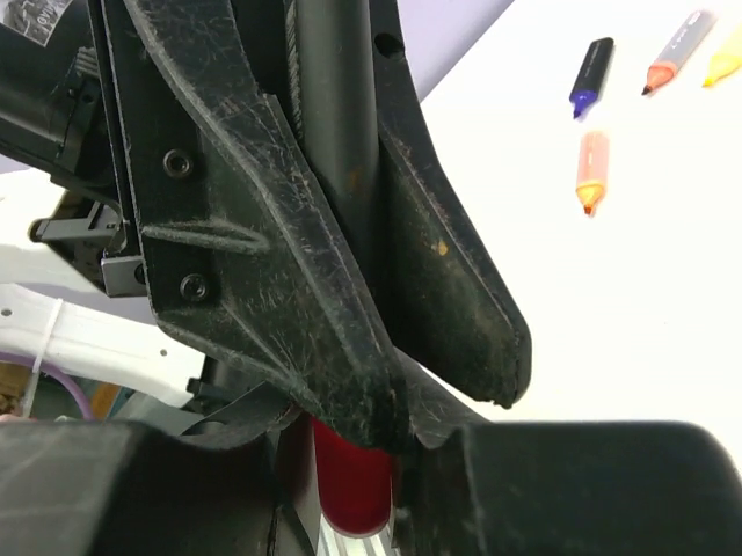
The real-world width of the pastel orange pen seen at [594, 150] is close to 1 inch.
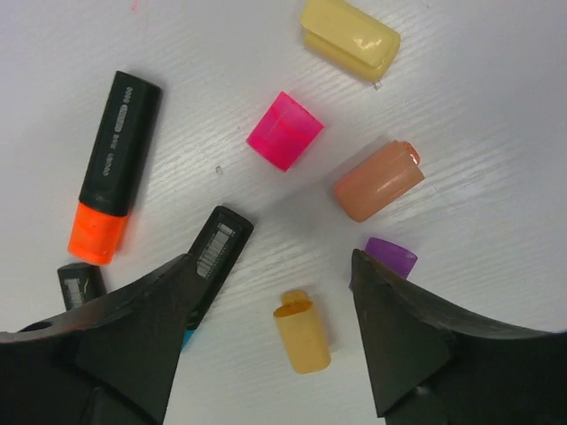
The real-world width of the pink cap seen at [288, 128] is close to 1 inch.
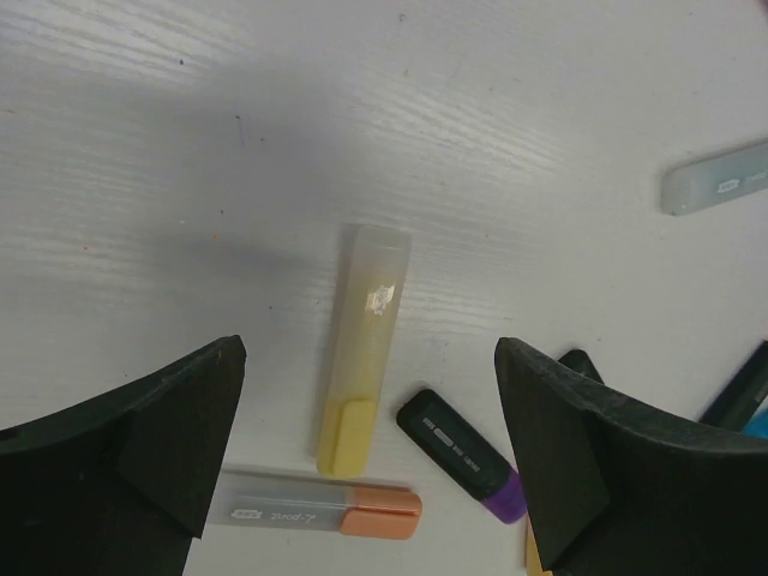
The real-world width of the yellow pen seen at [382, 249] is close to 1 inch.
